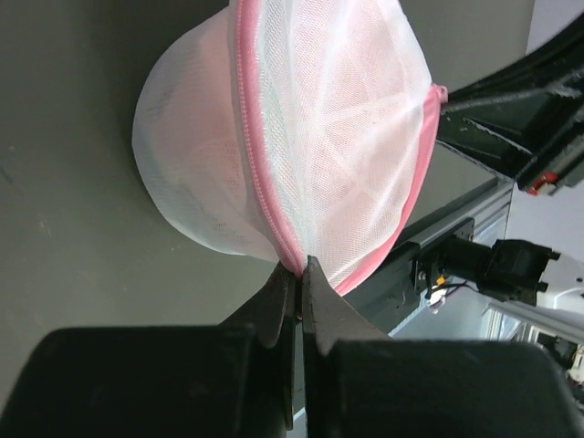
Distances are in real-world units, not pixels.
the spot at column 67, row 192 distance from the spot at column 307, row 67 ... 151 mm.
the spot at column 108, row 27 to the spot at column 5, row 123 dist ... 73 mm.
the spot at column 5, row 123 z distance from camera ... 175 mm.
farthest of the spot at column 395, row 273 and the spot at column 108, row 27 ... The spot at column 395, row 273.
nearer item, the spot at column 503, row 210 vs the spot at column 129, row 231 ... The spot at column 129, row 231.
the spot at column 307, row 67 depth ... 156 mm.
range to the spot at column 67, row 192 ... 201 mm.
